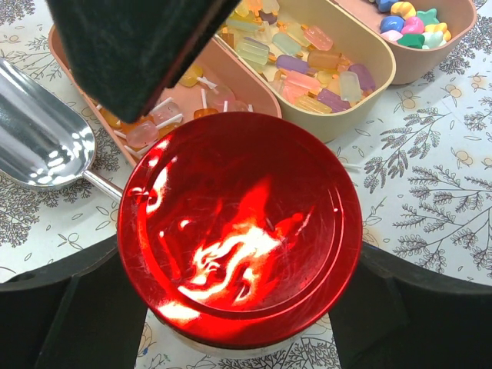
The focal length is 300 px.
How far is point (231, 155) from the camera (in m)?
0.088
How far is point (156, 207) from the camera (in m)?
0.083
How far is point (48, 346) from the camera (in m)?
0.064
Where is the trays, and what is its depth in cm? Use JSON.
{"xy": [386, 69], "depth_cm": 22.3}
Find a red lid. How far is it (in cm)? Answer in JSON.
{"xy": [239, 231], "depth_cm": 8.2}
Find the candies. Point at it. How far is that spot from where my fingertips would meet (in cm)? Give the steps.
Where the fingertips would meet: at (237, 223), depth ~ 14.9 cm
Candies: at (307, 69), depth ~ 25.7 cm
Ahead = object depth - fingertip depth = 25.7 - 14.9 = 10.8 cm
Right of the fingertips ~ 6.0 cm
Down from the fingertips ~ -11.9 cm
Distance = sqrt(ahead**2 + right**2 + down**2) = sqrt(10.8**2 + 6.0**2 + (-11.9)**2) = 17.2 cm
